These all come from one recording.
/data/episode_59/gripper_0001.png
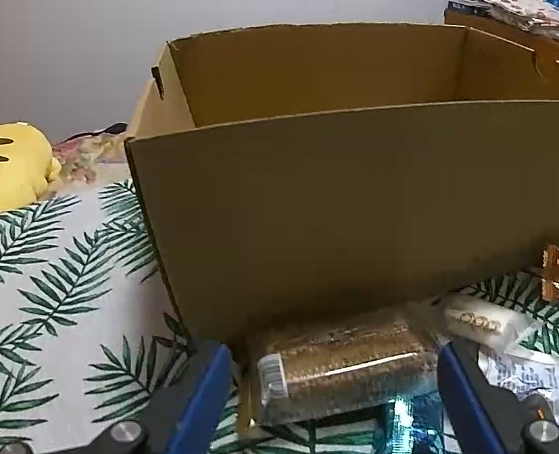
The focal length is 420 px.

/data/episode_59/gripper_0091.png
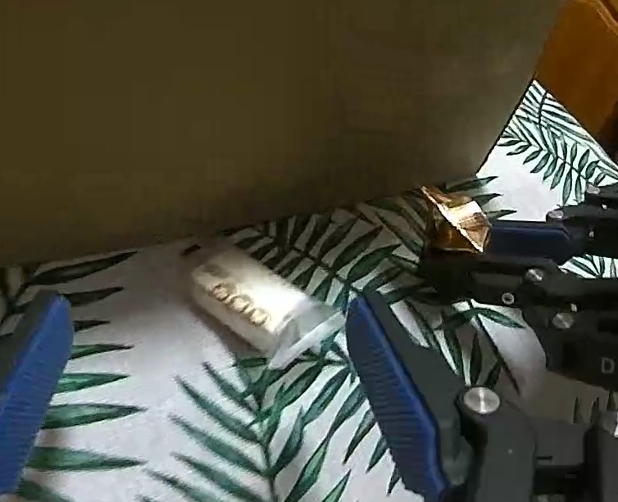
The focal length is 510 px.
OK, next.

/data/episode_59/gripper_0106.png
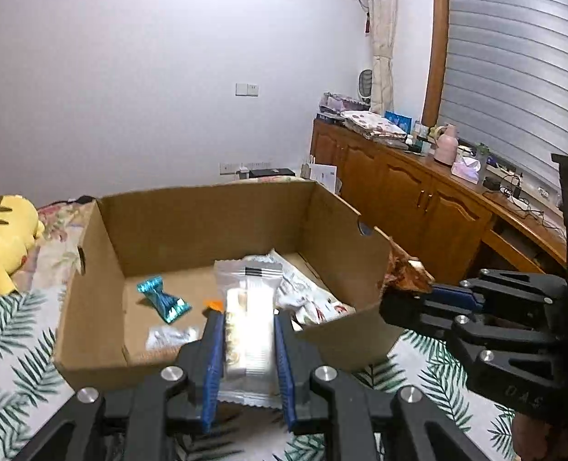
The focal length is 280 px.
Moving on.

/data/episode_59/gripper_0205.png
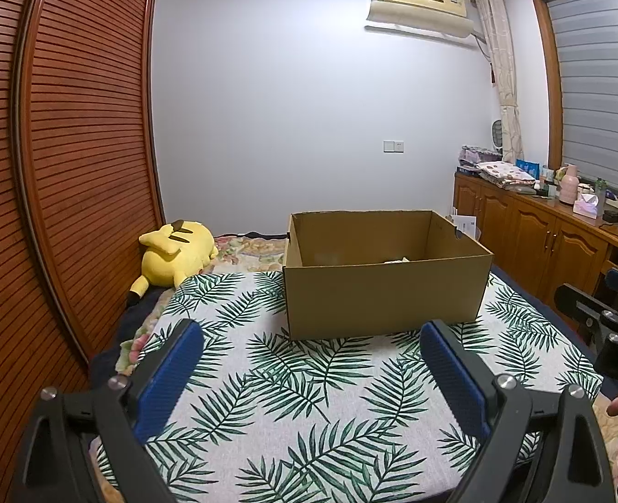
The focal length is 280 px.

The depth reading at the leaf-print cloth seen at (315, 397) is thirty centimetres.
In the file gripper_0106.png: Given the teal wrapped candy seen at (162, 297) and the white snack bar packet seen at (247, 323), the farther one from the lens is the teal wrapped candy.
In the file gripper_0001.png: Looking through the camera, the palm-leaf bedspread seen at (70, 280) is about twenty-seven centimetres away.
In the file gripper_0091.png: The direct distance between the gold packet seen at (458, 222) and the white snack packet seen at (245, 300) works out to eight centimetres.
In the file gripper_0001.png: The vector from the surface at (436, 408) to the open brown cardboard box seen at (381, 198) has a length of ten centimetres.
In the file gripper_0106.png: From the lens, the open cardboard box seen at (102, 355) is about eighteen centimetres away.
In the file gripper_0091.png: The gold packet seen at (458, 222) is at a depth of eighteen centimetres.
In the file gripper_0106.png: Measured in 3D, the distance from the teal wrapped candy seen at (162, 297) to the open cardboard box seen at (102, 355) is thirteen centimetres.
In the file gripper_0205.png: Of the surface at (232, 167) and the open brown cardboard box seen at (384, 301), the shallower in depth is the open brown cardboard box seen at (384, 301).
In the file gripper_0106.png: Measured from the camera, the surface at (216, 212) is thirty-six centimetres away.
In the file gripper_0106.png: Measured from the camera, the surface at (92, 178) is one hundred fifty-eight centimetres away.
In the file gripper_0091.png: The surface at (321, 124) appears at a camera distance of seventeen centimetres.
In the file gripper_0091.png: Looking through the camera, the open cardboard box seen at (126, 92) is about twelve centimetres away.
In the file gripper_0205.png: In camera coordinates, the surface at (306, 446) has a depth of twenty-four centimetres.
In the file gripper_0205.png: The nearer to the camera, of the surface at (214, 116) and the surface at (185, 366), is the surface at (185, 366).
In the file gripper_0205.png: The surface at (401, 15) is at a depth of one hundred forty-seven centimetres.
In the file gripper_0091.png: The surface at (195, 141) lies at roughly fifteen centimetres from the camera.
